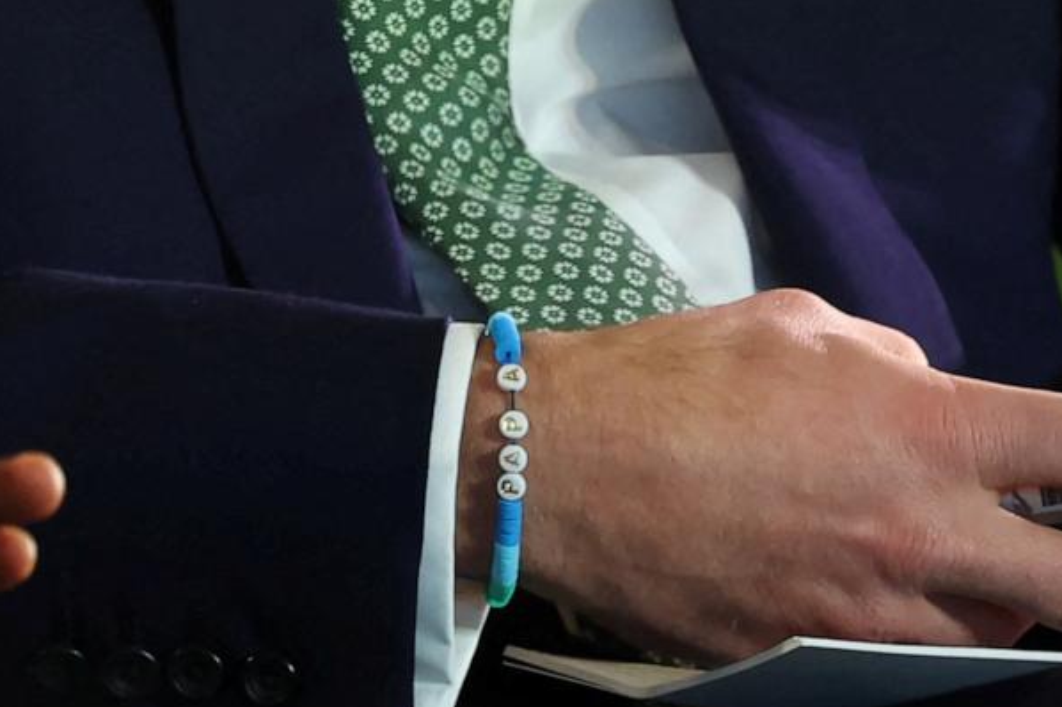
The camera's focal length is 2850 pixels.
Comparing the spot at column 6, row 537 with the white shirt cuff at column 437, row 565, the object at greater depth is the white shirt cuff at column 437, row 565.
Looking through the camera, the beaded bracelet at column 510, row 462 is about 70 cm away.
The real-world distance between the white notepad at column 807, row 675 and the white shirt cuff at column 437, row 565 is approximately 10 cm.
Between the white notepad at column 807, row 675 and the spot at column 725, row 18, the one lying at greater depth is the spot at column 725, row 18.
